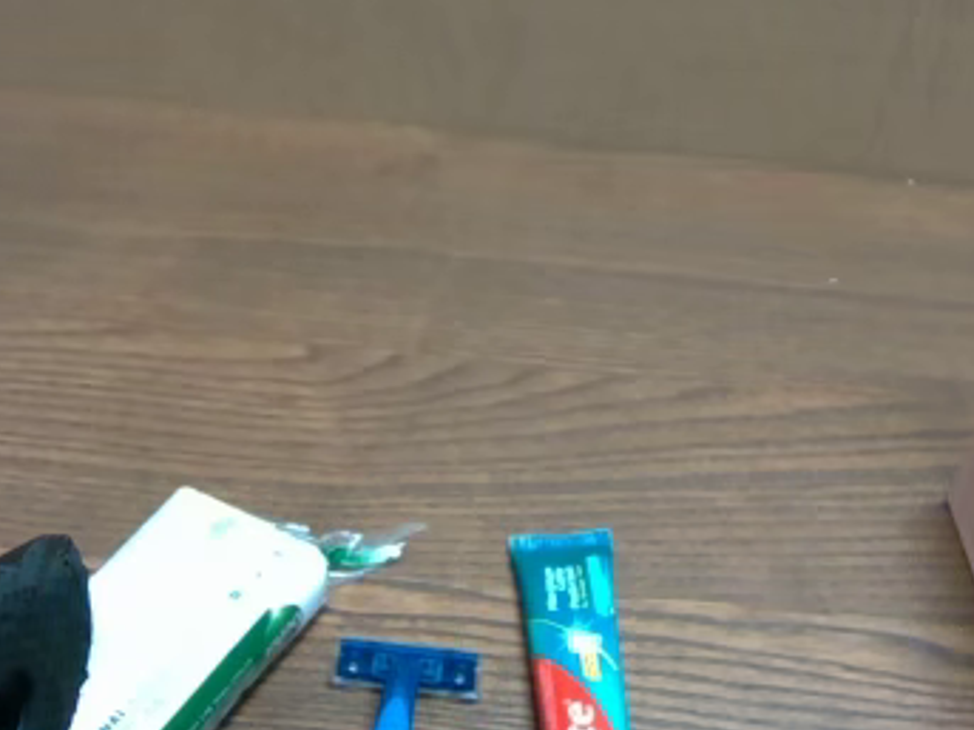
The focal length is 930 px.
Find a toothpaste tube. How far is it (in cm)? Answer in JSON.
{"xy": [560, 563], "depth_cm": 29.9}
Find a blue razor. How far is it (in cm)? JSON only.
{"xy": [416, 671], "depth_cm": 26.0}
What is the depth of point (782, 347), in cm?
43.9
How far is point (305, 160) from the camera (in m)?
0.56
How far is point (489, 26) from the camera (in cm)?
57.7
